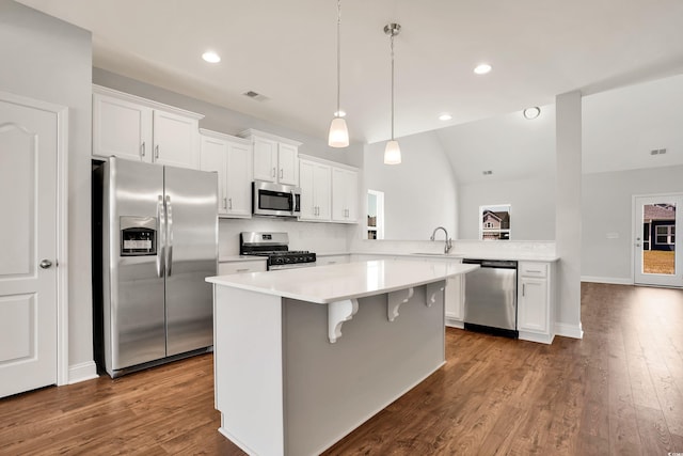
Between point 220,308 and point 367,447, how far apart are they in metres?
1.13

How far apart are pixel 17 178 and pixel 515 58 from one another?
4133 mm

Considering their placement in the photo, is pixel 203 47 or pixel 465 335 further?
pixel 465 335

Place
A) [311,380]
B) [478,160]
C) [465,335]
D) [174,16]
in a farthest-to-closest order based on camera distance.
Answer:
[478,160] → [465,335] → [174,16] → [311,380]

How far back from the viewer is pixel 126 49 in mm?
2945

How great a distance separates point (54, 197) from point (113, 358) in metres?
1.34

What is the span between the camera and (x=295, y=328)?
1.66 meters

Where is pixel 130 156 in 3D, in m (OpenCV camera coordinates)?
(-1.95, -0.66, 3.13)

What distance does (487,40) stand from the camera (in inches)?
109

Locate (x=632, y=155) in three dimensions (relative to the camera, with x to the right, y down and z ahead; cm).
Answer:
(625, -156, 728)

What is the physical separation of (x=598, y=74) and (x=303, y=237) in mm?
4042

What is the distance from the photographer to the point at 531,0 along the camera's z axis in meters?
2.32

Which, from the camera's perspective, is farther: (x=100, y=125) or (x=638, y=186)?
(x=638, y=186)

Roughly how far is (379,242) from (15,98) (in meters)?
4.57

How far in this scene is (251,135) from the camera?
4277mm

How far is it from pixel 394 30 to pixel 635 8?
168 centimetres

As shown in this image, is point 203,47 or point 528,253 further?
point 528,253

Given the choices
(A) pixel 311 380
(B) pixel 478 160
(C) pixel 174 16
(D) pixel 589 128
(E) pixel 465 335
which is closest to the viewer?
(A) pixel 311 380

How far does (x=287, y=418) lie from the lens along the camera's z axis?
1633 millimetres

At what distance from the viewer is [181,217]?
313 centimetres

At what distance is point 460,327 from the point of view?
428 centimetres

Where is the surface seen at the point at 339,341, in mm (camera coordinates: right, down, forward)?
(-9, 646, 1934)

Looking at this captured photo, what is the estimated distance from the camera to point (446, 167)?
9125mm
